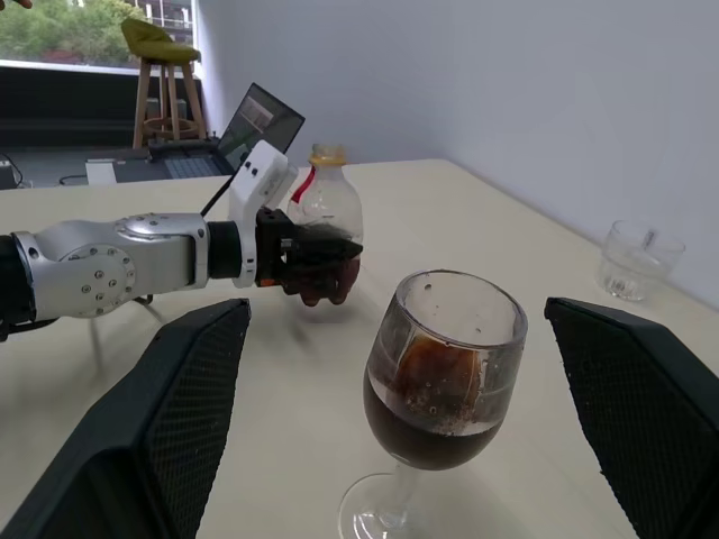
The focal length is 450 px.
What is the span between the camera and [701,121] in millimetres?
542

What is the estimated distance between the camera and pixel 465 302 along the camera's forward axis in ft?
0.725

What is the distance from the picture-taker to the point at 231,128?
1.118 metres

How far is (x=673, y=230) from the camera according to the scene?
0.590 metres

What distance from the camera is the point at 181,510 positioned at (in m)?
0.066

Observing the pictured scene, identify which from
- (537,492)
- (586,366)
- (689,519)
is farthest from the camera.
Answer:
(537,492)

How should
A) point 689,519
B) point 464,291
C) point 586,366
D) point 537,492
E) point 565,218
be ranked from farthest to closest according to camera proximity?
point 565,218, point 537,492, point 464,291, point 586,366, point 689,519

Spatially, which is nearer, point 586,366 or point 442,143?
point 586,366

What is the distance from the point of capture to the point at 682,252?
53.5 centimetres

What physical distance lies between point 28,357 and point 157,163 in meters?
0.830

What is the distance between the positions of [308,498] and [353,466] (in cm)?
4.0

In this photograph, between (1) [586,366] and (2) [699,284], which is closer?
(1) [586,366]

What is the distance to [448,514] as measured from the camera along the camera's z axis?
29.2cm

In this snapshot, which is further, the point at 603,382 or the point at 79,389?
the point at 79,389

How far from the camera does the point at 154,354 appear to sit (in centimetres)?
7.1

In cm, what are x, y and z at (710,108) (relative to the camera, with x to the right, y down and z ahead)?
(43.4, -19.8, 53.2)

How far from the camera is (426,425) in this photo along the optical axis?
0.195 meters

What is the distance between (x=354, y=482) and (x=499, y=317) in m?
0.171

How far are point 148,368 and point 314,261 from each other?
1.032 feet

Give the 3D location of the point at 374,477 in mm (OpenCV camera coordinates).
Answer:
(15, 145, 308)

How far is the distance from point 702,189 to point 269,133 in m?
0.794

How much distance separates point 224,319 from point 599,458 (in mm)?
76

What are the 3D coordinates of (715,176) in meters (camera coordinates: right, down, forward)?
(0.446, -0.116, 0.540)
